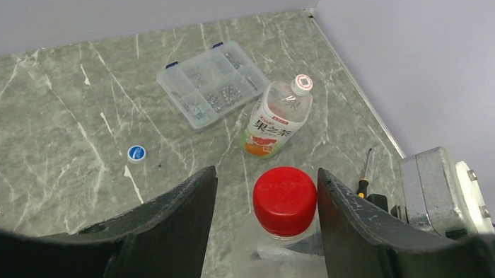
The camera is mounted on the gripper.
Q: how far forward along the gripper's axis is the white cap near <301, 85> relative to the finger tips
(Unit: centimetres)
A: About 27 centimetres
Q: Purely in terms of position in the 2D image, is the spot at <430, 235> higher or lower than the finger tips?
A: Lower
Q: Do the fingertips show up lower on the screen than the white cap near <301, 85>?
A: Yes
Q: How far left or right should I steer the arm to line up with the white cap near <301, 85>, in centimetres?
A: 4 centimetres to the right
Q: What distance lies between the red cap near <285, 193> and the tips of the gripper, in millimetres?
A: About 13 millimetres
